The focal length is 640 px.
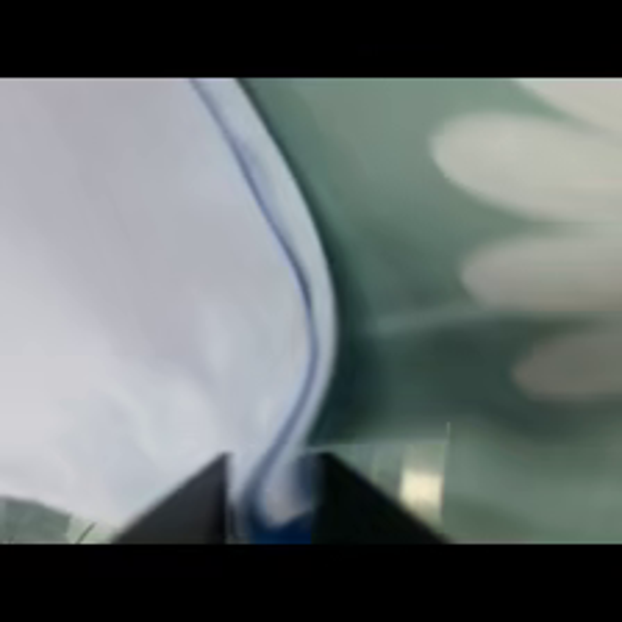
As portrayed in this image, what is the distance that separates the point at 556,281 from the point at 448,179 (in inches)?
1.17

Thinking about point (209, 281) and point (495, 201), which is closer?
point (495, 201)

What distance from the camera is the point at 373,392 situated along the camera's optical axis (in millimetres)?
172

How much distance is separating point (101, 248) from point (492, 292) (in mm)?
110

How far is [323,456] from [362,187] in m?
0.087

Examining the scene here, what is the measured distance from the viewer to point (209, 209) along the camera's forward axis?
0.516 ft

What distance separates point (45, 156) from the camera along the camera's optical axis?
17.1 centimetres

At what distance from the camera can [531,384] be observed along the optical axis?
0.478 ft

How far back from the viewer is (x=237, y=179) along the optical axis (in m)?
0.148

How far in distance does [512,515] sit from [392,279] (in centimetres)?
8.3

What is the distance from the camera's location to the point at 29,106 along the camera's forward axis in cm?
16.0

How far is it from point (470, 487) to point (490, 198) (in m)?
0.092

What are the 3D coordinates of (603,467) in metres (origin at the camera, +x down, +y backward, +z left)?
(0.029, -0.152, -0.080)

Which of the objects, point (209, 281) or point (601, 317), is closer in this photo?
point (601, 317)

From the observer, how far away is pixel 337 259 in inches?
5.84

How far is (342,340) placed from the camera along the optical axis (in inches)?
6.46

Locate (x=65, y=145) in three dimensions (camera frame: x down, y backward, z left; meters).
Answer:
(-0.052, -0.165, 0.053)

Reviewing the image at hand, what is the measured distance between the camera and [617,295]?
0.398ft

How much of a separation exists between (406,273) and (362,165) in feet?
0.088

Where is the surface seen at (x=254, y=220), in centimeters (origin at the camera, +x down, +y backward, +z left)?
(-3.0, -15.3, 0.4)
